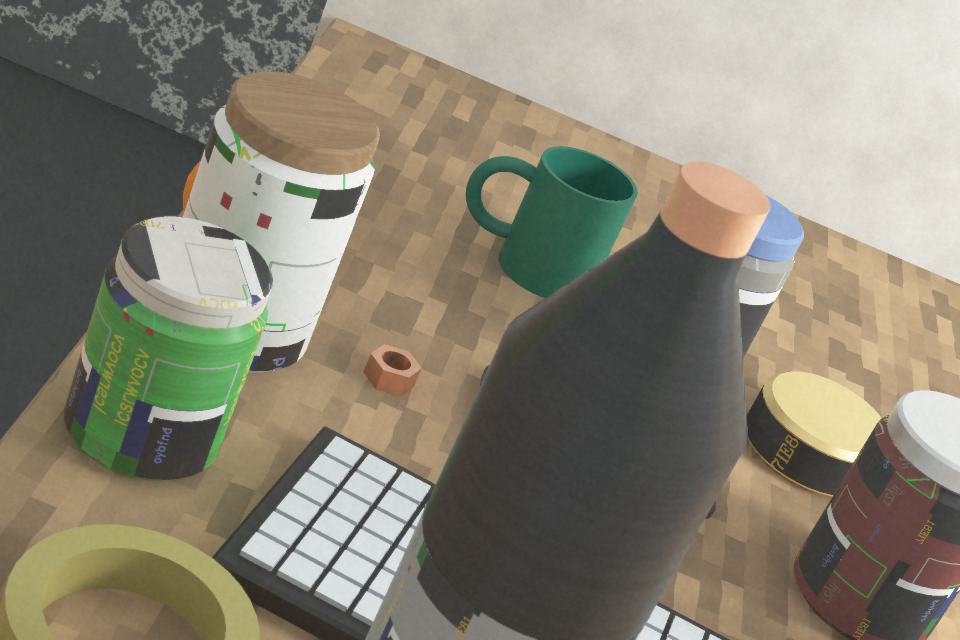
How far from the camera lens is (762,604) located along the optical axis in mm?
904

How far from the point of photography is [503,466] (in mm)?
550

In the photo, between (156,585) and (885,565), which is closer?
(156,585)

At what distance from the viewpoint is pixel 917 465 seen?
856 mm

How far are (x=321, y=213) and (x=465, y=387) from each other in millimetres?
166

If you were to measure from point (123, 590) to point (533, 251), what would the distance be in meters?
0.419

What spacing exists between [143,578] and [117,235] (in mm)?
1806

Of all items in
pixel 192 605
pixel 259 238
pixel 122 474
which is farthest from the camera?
pixel 259 238

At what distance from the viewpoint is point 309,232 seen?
0.857 m

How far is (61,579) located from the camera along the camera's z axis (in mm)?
715

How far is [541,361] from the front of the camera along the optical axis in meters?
0.541

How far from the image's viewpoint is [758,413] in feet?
3.362

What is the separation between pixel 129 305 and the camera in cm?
76.0

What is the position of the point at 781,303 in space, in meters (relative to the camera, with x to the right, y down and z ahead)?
(0.213, -0.012, 1.210)

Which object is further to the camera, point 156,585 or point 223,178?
point 223,178

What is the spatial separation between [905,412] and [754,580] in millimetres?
125

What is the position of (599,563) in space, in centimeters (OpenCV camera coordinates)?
(3.8, 7.8, 55.1)

